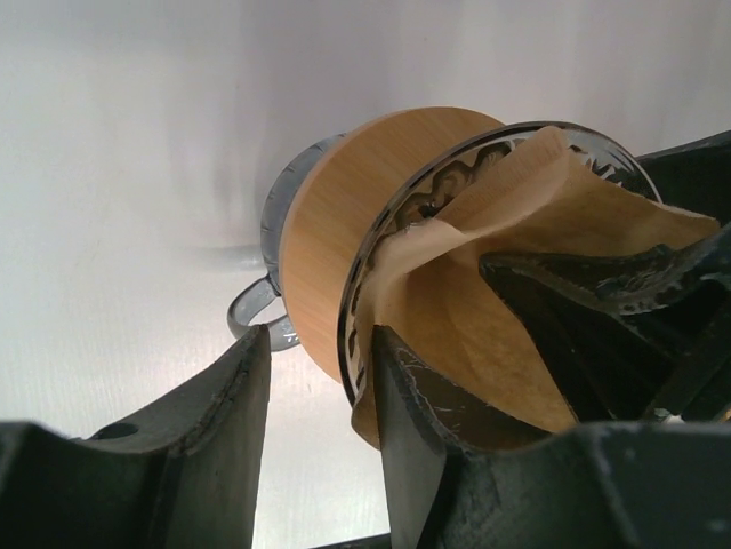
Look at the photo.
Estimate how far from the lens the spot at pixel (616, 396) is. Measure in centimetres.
14.0 cm.
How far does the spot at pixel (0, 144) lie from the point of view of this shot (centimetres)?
22.3 cm.
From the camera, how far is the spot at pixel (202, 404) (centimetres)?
8.4 cm.
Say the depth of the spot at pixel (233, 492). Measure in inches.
3.3 in.
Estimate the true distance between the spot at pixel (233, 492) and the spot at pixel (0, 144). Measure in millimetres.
231 mm.
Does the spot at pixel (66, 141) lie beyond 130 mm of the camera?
Yes.
